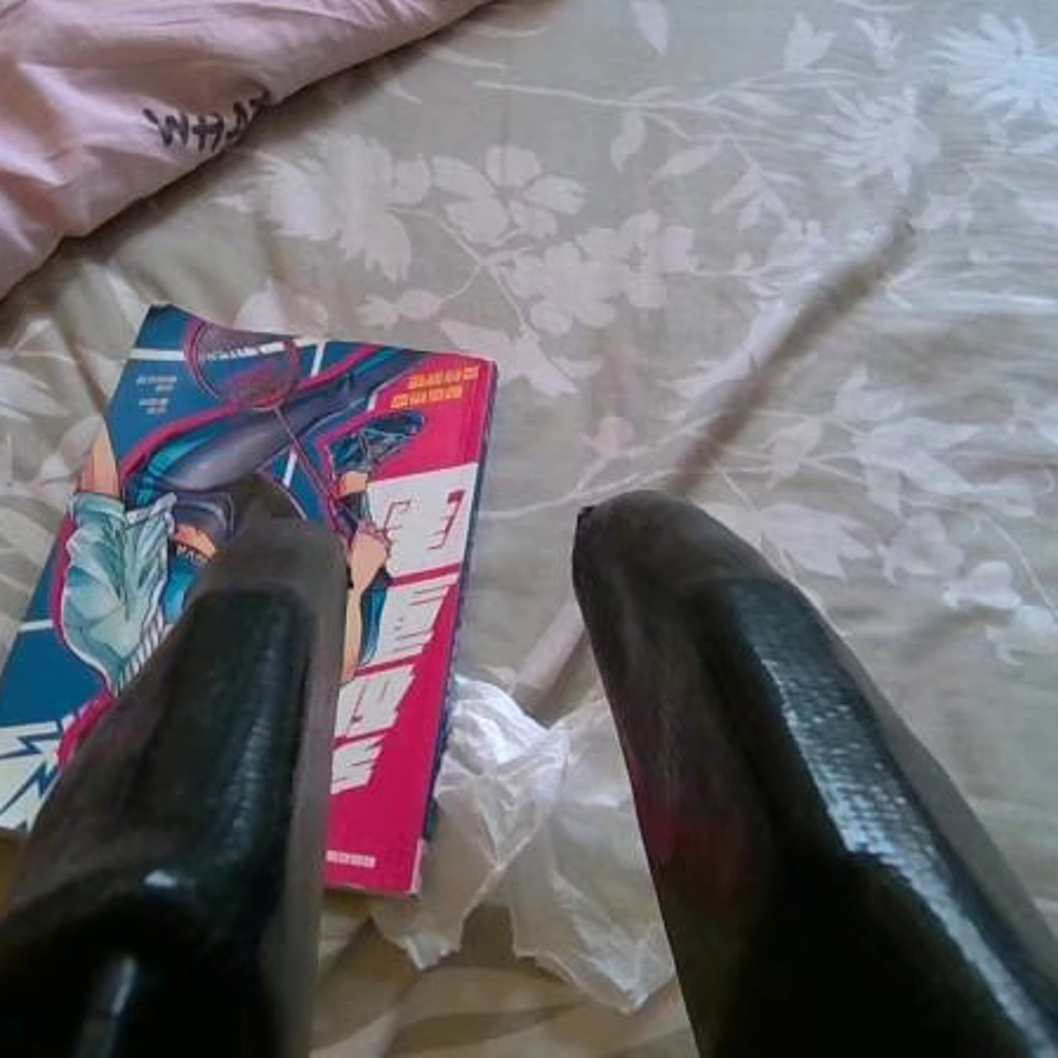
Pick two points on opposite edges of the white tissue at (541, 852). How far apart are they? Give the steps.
True size ~ 7.6 cm
Edges: (519, 954), (574, 712)
Size in pixels = sqrt((574 - 519)**2 + (954 - 712)**2) = 248 px
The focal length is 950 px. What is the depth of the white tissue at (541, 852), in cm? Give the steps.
Distance from the camera = focal length * true size / size in pixels = 950 * 7.6 / 248 = 29.1 cm
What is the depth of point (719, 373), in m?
0.410
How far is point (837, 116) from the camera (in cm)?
50.2
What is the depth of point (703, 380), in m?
0.408
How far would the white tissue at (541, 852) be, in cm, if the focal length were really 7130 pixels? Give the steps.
Distance from the camera = focal length * true size / size in pixels = 7130 * 7.6 / 248 = 218.5 cm
